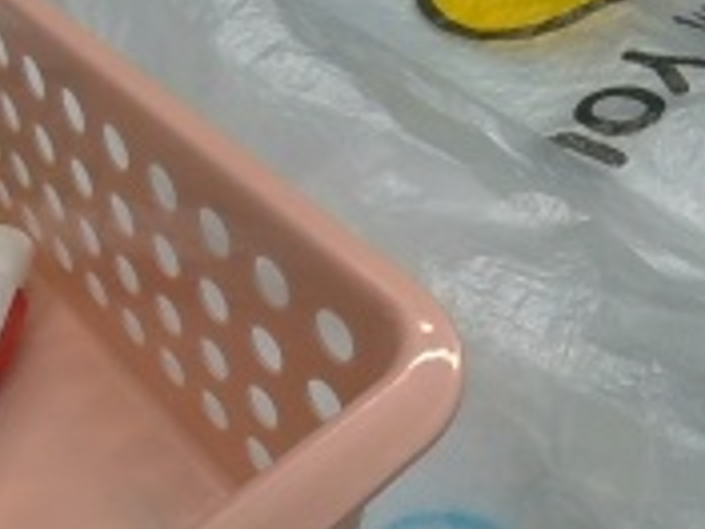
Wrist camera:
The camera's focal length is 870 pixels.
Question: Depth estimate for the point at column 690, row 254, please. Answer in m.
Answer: 0.254

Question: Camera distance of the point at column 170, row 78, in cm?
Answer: 30.1

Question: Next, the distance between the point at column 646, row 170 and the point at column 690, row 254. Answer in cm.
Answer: 3.8

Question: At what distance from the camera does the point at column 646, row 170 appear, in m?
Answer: 0.281

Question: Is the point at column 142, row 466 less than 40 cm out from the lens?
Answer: yes

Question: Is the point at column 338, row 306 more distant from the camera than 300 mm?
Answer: no

